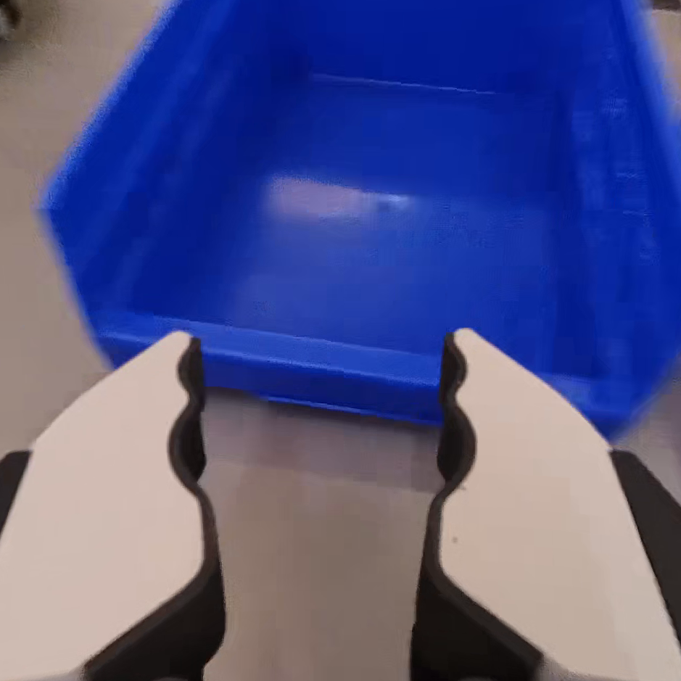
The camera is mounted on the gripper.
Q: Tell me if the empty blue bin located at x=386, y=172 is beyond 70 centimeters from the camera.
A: no
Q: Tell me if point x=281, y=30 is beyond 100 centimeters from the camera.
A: no
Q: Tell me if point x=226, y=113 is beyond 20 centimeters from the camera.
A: yes
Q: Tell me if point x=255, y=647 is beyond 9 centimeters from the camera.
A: yes
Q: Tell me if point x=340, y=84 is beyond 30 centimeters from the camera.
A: yes
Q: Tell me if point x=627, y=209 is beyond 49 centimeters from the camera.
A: no
